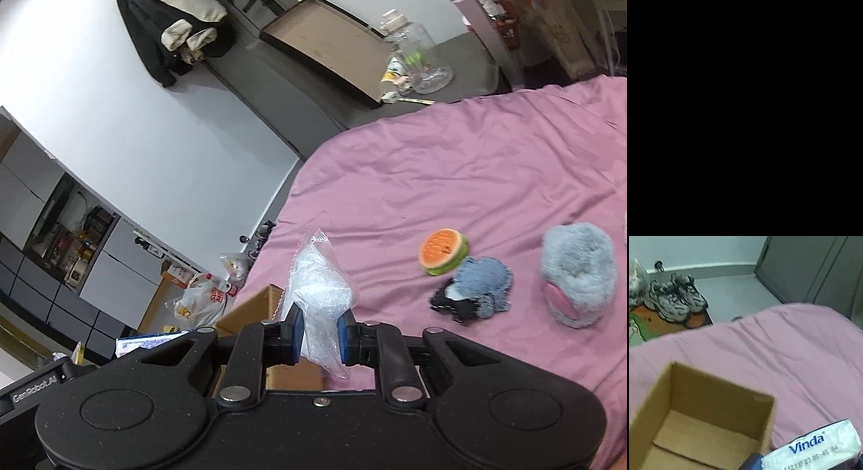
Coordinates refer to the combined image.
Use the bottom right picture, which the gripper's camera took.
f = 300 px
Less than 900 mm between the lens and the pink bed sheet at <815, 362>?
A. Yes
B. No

A

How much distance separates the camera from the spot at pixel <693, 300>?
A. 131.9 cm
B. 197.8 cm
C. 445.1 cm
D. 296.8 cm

A

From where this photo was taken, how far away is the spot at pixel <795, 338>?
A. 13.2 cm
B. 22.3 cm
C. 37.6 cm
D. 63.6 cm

D

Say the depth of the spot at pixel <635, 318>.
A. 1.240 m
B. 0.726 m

A

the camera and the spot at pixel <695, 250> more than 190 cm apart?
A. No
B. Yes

A

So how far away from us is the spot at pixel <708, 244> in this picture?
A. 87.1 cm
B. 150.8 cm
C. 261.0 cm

B

